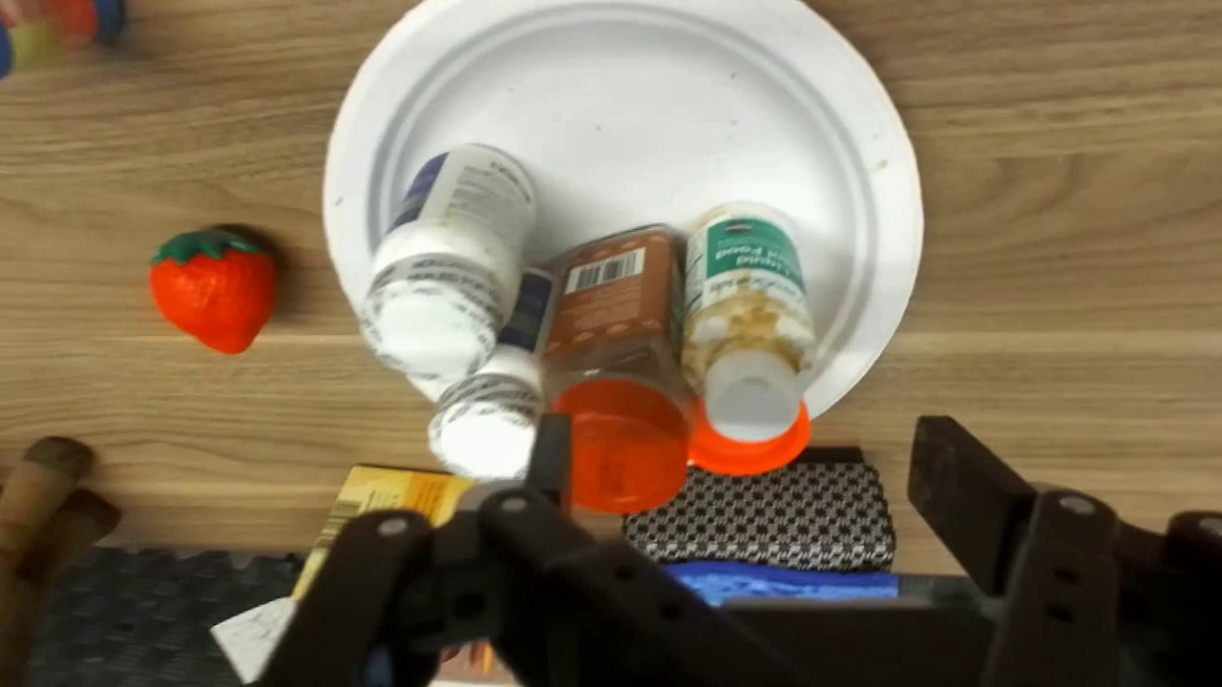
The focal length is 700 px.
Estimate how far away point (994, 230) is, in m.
0.261
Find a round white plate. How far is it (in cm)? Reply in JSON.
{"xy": [621, 96], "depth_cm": 24.1}
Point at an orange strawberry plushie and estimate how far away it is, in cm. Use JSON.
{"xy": [214, 290], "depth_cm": 26.7}
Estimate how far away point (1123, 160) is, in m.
0.240
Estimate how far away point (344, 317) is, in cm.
31.6
